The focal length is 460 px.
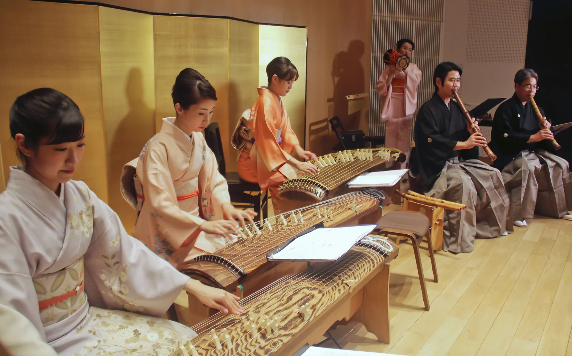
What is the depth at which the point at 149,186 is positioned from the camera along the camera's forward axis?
7.15 feet

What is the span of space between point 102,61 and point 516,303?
339 cm

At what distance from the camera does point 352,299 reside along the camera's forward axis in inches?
95.2

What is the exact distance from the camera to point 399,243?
4156 mm

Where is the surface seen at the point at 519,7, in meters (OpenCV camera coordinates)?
(3.50, -2.55, 6.83)

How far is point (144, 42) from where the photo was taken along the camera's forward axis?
3725mm

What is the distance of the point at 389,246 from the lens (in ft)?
7.49

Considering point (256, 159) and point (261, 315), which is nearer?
point (261, 315)

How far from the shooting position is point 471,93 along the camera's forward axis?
7.37 m

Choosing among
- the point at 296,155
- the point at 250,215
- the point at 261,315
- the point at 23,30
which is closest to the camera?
the point at 261,315

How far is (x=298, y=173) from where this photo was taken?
139 inches

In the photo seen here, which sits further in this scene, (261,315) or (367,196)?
(367,196)

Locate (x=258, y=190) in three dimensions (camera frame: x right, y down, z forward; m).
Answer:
(-0.22, 0.11, 3.74)

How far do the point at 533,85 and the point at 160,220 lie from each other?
165 inches

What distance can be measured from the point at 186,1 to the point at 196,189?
2294mm

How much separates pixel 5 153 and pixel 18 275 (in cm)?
217

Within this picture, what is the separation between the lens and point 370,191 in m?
3.11

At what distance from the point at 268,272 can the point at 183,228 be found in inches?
18.6

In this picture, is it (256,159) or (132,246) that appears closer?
(132,246)

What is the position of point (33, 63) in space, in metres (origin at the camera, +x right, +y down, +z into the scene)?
(-1.70, -0.77, 3.07)

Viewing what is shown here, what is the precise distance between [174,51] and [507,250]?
3416 mm

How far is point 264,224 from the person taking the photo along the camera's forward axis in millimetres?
2416

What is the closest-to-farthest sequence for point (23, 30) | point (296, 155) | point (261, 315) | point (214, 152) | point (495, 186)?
1. point (261, 315)
2. point (23, 30)
3. point (214, 152)
4. point (495, 186)
5. point (296, 155)
